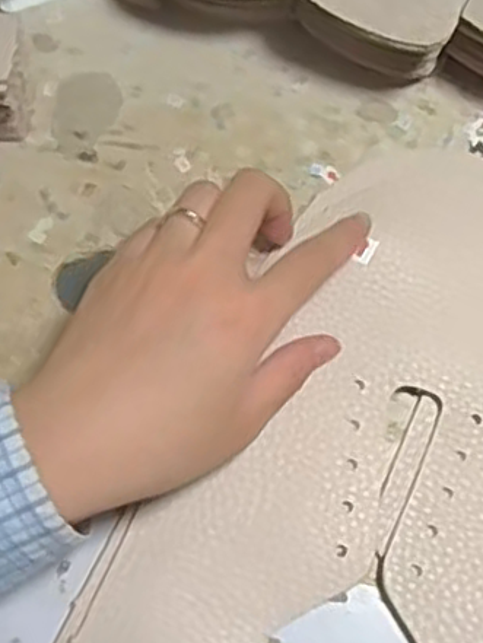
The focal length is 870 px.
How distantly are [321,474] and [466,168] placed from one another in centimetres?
14.8

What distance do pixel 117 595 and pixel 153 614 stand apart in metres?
0.015

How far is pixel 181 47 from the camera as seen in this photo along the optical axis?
0.395 metres

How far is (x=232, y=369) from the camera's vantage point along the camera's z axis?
0.948 feet

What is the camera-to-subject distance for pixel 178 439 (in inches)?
11.14

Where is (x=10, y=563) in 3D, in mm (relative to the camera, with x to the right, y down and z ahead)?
(-71, 74, 274)

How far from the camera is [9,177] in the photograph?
37.5 cm

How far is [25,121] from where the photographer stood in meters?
0.379

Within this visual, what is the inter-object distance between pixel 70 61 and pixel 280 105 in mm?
99

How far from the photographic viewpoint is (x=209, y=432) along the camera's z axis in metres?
0.291

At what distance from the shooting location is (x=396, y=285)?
1.163ft

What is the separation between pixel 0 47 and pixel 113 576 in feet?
0.675

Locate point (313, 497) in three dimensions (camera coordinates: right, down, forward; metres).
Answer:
(0.027, 0.065, 0.329)

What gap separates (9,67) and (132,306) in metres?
0.120

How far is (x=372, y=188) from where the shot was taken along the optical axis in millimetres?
370

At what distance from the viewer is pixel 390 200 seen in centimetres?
36.9

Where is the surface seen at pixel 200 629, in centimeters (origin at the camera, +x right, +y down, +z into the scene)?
(-1.5, 10.9, 31.6)

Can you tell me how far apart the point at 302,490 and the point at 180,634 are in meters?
0.067
